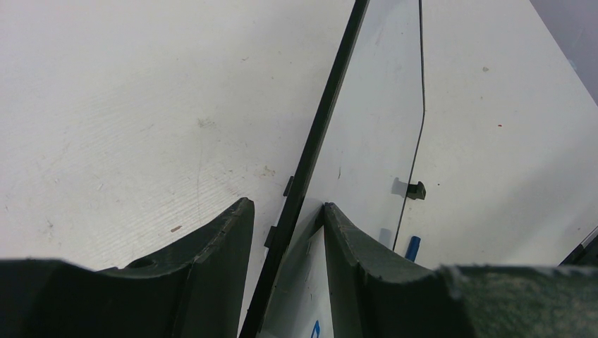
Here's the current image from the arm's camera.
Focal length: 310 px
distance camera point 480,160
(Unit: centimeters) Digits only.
46.8

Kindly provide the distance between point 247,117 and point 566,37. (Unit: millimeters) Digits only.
617

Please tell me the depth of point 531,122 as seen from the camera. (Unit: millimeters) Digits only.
507

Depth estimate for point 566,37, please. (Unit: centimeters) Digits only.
56.1

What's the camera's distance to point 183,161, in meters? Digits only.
0.361

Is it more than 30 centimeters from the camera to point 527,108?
yes

